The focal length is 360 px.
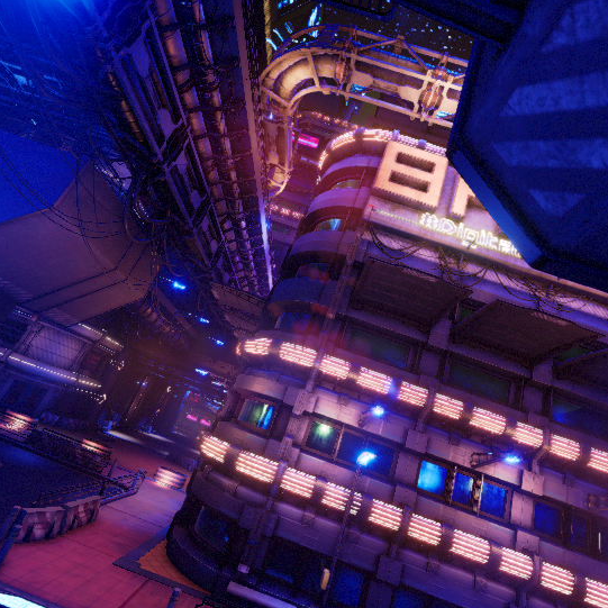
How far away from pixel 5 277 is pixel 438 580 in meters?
22.7

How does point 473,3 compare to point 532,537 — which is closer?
point 473,3

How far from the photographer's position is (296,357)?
51.5 feet

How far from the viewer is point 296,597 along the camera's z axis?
532 inches

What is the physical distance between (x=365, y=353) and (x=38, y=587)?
13.4m

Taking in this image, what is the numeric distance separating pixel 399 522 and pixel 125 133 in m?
18.0

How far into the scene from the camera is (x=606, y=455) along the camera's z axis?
14.5m

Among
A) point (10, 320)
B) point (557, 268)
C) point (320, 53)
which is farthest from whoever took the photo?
point (10, 320)

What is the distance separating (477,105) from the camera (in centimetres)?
236

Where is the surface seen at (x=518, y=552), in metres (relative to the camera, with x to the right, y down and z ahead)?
(8.34, 9.60, 13.86)

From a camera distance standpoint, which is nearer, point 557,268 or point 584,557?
point 557,268

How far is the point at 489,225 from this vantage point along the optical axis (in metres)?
18.0

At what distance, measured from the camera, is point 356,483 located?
1369cm

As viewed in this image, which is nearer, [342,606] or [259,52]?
[342,606]

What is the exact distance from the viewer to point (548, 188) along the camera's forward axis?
82.1 inches

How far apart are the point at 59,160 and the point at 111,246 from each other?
16.0 feet

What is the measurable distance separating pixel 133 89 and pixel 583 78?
15.0 meters

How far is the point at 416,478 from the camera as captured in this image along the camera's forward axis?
15.3 metres

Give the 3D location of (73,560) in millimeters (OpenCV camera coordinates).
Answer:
(-7479, 8329, 12306)

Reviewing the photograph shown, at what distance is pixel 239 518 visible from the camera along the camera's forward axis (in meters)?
14.1

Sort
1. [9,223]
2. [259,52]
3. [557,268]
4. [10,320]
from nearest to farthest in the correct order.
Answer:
[557,268]
[9,223]
[10,320]
[259,52]

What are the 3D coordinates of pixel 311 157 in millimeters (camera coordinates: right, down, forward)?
(1275, -22243, 53955)

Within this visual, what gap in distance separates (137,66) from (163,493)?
24.0 metres
